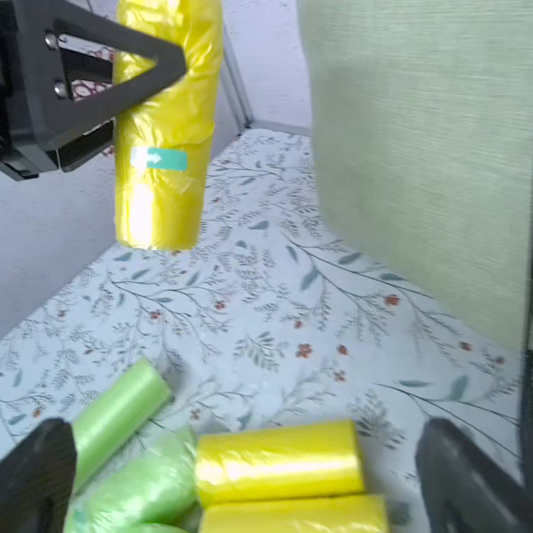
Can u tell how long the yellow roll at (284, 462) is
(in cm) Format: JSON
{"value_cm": 13.0}
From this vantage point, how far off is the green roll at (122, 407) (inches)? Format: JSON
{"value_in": 16.2}
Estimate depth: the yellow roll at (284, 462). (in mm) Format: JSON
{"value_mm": 327}
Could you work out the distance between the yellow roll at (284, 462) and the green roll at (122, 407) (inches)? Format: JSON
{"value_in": 6.8}
